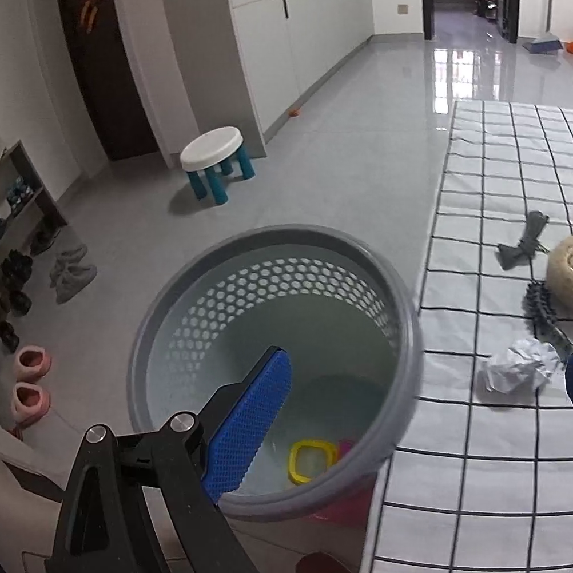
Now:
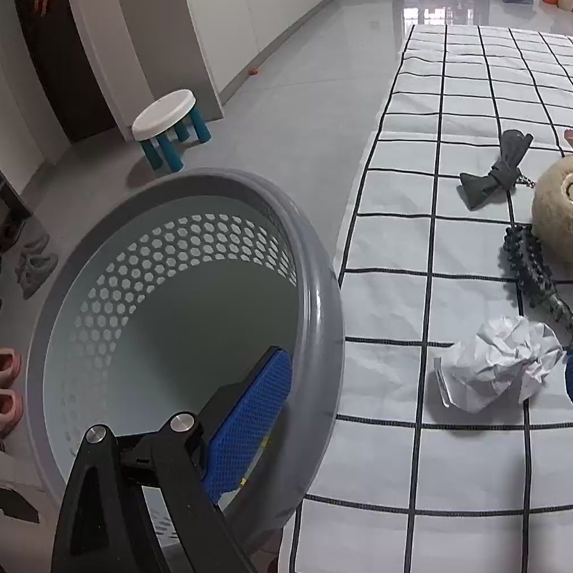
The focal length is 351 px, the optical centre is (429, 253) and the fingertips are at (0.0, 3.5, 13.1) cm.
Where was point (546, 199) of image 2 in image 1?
[554, 266]
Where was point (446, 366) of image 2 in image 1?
[489, 366]
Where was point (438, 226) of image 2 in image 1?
[483, 281]
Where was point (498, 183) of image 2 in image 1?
[523, 252]
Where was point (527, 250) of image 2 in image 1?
[541, 298]
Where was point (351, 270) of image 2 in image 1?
[426, 308]
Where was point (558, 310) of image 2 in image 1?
[559, 337]
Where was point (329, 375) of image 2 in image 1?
[417, 371]
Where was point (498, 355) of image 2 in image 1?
[521, 359]
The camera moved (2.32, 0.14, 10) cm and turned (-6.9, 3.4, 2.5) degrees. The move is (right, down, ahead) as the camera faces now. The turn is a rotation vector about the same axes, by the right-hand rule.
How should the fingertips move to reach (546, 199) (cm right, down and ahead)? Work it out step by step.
Match in image 1: (554, 266)
Lens distortion: too large to triangulate
Depth ≈ 17.2 cm
Right of the camera ≈ 6.0 cm
Down from the camera ≈ -2.7 cm
Offset = (right, down, depth) − fingertips = (6.0, -2.7, 17.2) − (0.0, 3.5, 13.1) = (6.0, -6.2, 4.1) cm
Between the fingers? no
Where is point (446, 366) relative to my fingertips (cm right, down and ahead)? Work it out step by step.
Match in image 1: (489, 366)
Lens distortion: too large to triangulate
Depth ≈ 13.7 cm
Right of the camera ≈ 0.7 cm
Down from the camera ≈ 4.6 cm
Offset = (right, down, depth) − fingertips = (0.7, 4.6, 13.7) − (0.0, 3.5, 13.1) = (0.7, 1.1, 0.6) cm
Between the fingers? maybe
